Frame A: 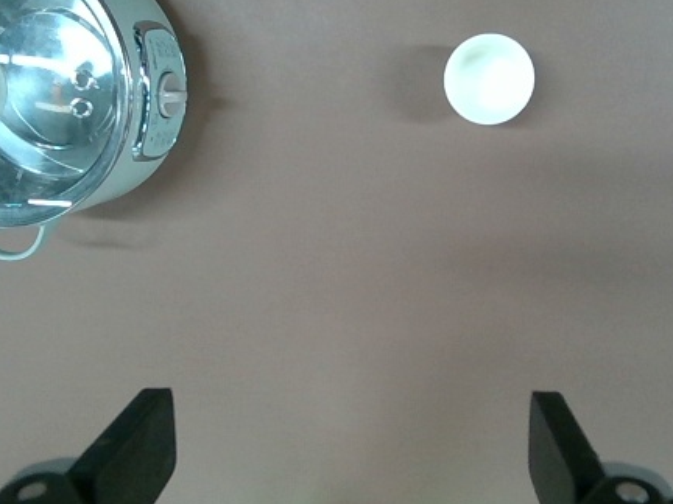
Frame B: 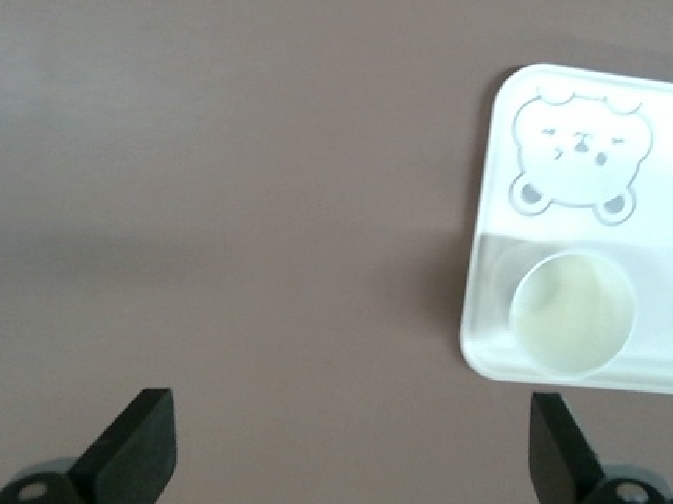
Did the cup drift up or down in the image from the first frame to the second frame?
Down.
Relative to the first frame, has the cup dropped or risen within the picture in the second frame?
Dropped.
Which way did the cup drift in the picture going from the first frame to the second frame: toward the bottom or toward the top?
Toward the bottom.
